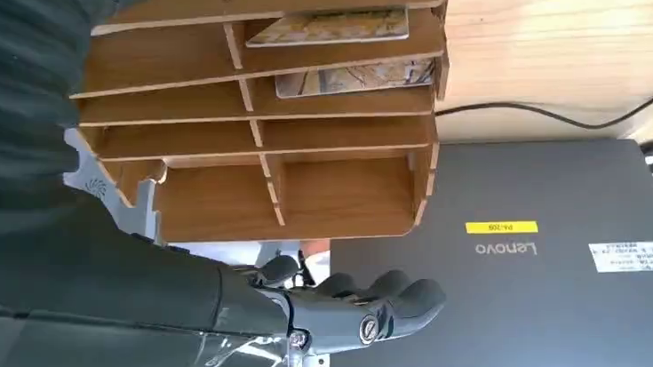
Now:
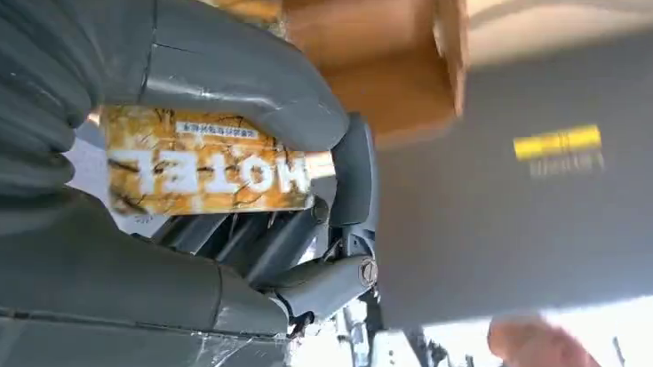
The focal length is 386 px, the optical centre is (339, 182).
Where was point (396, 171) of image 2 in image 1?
hidden
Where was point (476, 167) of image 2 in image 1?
[432, 239]
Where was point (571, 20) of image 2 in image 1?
[527, 123]
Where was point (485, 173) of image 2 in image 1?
[439, 246]
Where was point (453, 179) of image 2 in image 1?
[411, 248]
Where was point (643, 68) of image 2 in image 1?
[578, 172]
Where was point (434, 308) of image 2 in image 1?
[381, 366]
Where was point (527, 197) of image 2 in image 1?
[471, 274]
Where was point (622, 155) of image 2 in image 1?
[551, 247]
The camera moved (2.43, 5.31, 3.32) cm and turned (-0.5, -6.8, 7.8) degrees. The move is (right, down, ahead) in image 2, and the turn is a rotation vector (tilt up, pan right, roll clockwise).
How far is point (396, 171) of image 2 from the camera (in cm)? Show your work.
In image 1: hidden, so can't triangulate
Depth: about 36.8 cm
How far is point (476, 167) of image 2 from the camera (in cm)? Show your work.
In image 1: (432, 239)
Lens distortion: small
With the camera's turn undone = (432, 239) rotated by (0.5, 6.8, -7.8) degrees = (489, 221)
Shift in y = 221 - 167 = 54 px
Pixels from centre = 221 - 182 = 39 px
Depth = (focal length * move down - pixels from centre * move ahead) / shift = (386 * 5.31 - 39 * 3.32) / 54 = (2049.66 - 129.48) / 54 = 1920.18 / 54 = 35.6 cm
